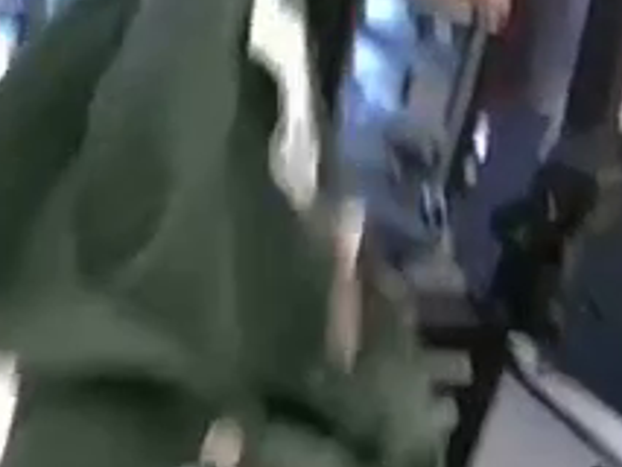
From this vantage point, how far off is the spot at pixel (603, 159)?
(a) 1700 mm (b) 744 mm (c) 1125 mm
b
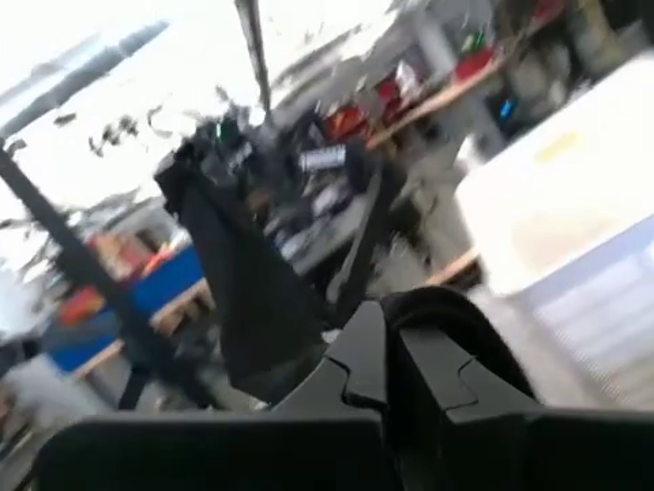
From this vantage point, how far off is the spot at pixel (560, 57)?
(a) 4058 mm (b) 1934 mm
a
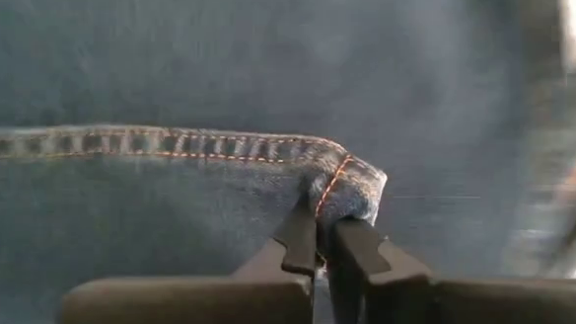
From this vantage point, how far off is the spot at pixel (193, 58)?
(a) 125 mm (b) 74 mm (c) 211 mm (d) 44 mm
a
